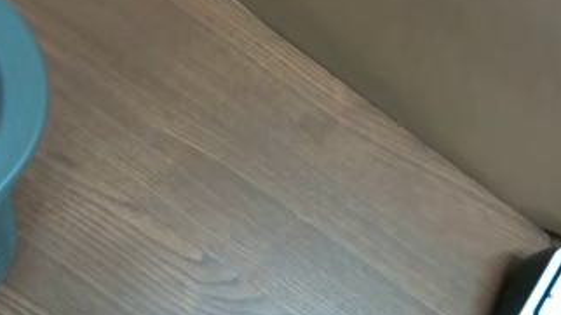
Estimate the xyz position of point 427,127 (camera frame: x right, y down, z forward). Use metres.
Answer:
(0.166, -0.032, 0.640)

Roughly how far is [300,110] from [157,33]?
170 mm

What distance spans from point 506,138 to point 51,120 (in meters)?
0.453

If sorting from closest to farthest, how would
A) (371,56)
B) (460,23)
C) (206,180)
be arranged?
(460,23) → (206,180) → (371,56)

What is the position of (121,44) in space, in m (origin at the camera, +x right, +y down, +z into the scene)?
(-0.163, -0.115, 0.598)

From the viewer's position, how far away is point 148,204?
0.540m

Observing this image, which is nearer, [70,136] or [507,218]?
[70,136]

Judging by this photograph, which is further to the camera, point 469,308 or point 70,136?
point 469,308

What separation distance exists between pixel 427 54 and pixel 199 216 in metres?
0.275

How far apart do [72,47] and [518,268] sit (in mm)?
524

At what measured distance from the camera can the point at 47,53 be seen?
0.573 meters

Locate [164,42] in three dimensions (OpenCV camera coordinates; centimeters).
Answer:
(-12.1, -11.9, 61.2)

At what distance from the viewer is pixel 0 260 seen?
40.6cm

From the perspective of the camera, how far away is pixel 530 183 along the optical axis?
61.4 centimetres

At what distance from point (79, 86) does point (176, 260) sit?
198 mm

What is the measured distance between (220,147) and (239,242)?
0.101m

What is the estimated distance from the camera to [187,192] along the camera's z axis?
1.821ft

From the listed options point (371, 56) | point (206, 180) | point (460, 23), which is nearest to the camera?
point (460, 23)

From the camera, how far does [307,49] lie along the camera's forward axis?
25.78 inches

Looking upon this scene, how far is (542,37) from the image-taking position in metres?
0.488

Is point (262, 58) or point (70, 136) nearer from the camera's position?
point (70, 136)

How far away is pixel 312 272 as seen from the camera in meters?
0.557

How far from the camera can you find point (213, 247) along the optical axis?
54.0cm
